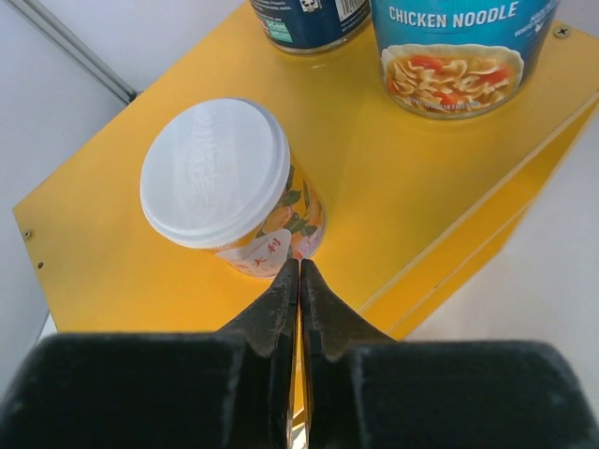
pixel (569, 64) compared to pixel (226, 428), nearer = pixel (226, 428)
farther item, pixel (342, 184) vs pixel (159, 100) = pixel (159, 100)
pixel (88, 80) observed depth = 78.3 centimetres
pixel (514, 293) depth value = 47.0 centimetres
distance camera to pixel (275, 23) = 23.0 centimetres
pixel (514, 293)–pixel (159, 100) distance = 46.6 centimetres
